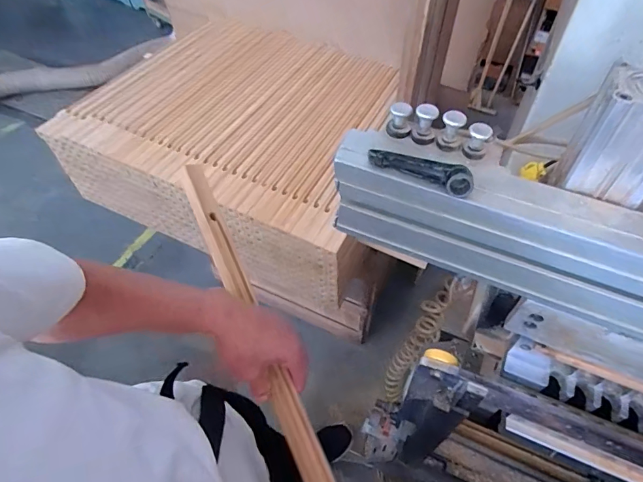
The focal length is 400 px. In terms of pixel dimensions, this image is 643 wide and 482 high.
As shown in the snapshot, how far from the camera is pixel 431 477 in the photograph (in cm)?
93.7

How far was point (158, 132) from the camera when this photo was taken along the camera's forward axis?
0.972 m

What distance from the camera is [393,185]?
13.75 inches

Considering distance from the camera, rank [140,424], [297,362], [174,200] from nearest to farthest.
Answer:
[140,424] → [297,362] → [174,200]

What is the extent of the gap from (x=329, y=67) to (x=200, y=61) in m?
0.372

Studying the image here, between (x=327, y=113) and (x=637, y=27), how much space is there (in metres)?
0.670

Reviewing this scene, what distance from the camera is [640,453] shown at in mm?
443

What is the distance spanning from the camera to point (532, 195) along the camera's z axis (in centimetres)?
32.4

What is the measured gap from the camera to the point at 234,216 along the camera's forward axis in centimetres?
84.4

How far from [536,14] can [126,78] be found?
228.3 cm

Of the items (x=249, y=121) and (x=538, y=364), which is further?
(x=249, y=121)

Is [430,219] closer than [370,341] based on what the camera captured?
Yes

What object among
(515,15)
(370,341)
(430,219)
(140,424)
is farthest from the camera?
(515,15)

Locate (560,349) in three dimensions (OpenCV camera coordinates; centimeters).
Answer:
(26.0, 11.8, 41.2)

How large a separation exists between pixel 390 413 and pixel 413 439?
0.109 meters

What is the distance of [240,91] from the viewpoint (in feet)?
3.506

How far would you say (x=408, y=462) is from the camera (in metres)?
0.911

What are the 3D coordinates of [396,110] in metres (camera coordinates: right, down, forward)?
(0.070, -0.120, 0.362)

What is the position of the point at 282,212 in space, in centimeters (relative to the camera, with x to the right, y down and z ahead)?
(-7.4, -5.5, 79.0)

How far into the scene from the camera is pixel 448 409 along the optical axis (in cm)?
57.6

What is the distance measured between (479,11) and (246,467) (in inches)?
40.74

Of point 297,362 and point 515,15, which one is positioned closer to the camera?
point 297,362
